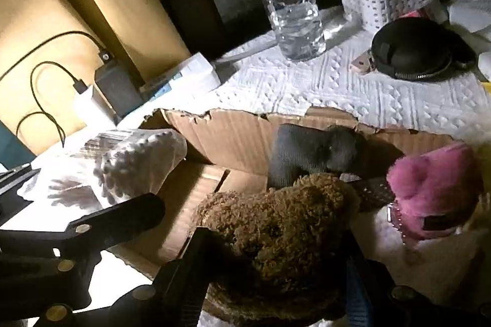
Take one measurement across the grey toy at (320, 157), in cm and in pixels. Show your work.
True span ≈ 5.0 cm
Opposite edges: (271, 155), (356, 159)
Apparent span = √((356 − 271)² + (159 − 155)²) = 85 px
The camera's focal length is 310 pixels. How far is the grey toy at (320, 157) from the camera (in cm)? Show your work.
Distance = focal length × true span ÷ apparent span = 310 × 5.0 ÷ 85 = 18.2 cm
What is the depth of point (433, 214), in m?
0.146
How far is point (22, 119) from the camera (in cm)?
35.3
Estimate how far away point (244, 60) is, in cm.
42.0
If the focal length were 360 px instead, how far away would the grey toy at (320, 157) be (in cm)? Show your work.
Distance = focal length × true span ÷ apparent span = 360 × 5.0 ÷ 85 = 21.2 cm
